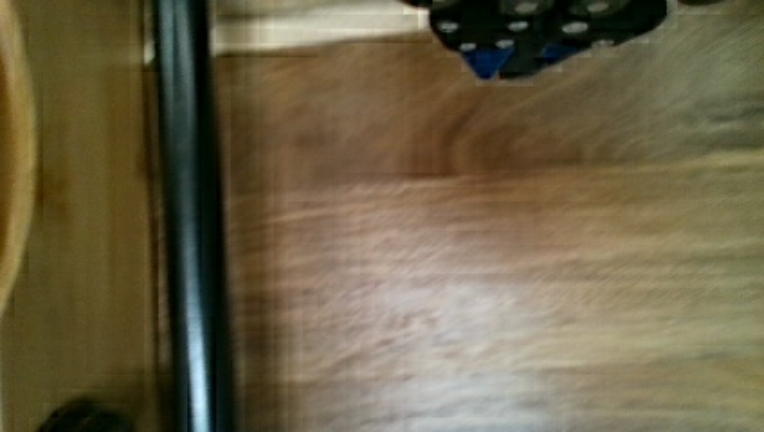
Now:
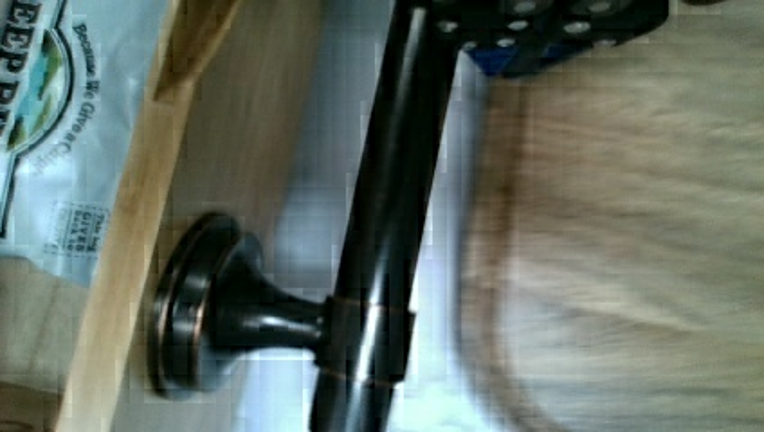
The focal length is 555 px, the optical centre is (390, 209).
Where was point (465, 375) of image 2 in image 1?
out of view
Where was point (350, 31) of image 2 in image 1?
out of view
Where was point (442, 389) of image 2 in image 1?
out of view
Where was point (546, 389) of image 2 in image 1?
out of view
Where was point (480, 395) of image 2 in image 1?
out of view
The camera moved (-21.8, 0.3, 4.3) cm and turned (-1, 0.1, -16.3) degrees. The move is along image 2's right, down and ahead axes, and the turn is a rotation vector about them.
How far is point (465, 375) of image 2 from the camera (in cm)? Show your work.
Match in image 1: out of view, so can't triangulate
Estimated depth ≈ 21.3 cm
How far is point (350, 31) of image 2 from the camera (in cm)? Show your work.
Match in image 1: out of view, so can't triangulate
Estimated depth ≈ 23.7 cm
